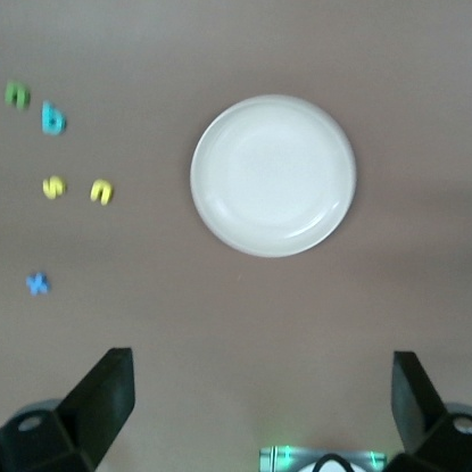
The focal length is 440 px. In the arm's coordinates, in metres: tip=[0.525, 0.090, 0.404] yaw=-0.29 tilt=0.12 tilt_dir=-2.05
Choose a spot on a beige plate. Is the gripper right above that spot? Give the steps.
Beige plate: at (272, 175)
Going straight down, the gripper lands at: (291, 172)
Gap right in the image ≈ -0.024 m
Gap up in the image ≈ -0.003 m
Image right, in the arm's axes = (cos(yaw), sin(yaw)) = (cos(-0.29), sin(-0.29)) = (0.958, -0.286)
Image up, in the arm's axes = (-sin(yaw), cos(yaw)) = (0.286, 0.958)
Move = gap right × image right + gap up × image up = -0.024 × (0.958, -0.286) + (-0.003) × (0.286, 0.958) = (-0.024, 0.004) m
Target = tip + move = (0.525, 0.090) + (-0.024, 0.004) = (0.501, 0.094) m
Distance to move = √((-0.024)² + 0.004²) = 0.024 m
Lined up (within 0.02 m)? 0.024 ≥ 0.02, so no
